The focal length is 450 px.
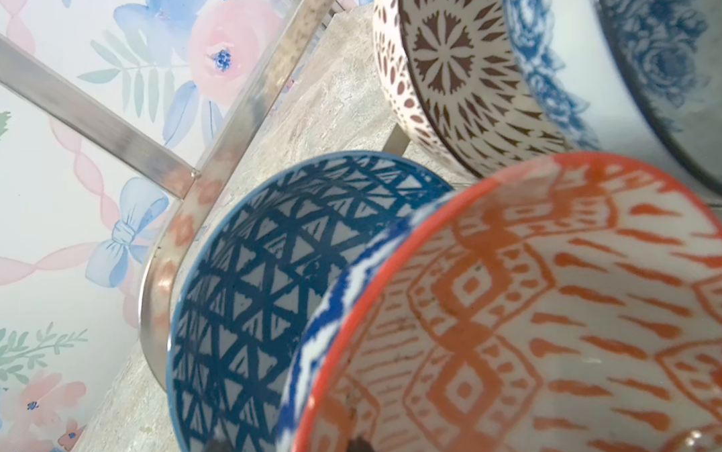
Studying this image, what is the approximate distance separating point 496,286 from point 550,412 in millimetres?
38

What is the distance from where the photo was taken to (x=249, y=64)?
60.1cm

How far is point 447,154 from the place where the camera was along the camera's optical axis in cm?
15.4

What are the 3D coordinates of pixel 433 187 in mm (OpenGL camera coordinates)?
(22, 12, -152)

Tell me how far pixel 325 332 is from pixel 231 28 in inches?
23.15

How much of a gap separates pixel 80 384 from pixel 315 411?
636mm

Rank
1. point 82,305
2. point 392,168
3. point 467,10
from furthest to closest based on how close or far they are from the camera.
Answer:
point 82,305 → point 467,10 → point 392,168

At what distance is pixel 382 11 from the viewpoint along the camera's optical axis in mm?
148

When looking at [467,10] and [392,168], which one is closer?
[392,168]

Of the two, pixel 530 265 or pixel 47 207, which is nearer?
pixel 530 265

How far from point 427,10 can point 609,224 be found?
124mm

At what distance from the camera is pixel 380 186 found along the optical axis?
148 mm

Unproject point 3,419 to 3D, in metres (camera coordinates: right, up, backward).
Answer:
(-0.451, -0.228, -0.515)

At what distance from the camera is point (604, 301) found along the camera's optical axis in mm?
129

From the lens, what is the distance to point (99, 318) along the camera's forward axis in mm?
554

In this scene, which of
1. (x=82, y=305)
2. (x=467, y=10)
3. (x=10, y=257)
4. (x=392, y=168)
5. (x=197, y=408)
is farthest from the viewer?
(x=82, y=305)

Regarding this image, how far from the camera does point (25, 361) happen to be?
514mm

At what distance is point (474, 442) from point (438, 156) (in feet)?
0.28

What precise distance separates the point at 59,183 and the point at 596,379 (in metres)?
0.56

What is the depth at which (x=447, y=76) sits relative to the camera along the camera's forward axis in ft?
0.67

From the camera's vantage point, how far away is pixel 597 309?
131 millimetres

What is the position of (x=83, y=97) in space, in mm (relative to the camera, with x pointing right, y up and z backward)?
(-95, 41, -141)

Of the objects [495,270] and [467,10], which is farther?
[467,10]
